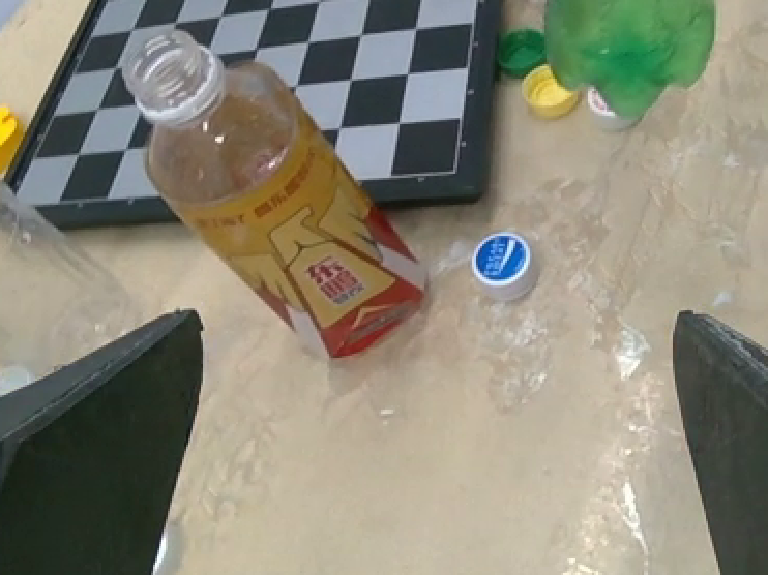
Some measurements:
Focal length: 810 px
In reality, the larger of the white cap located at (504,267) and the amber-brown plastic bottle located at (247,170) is the amber-brown plastic bottle.
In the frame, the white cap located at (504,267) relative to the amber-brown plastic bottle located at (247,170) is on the right.
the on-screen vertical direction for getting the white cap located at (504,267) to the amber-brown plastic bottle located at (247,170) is up
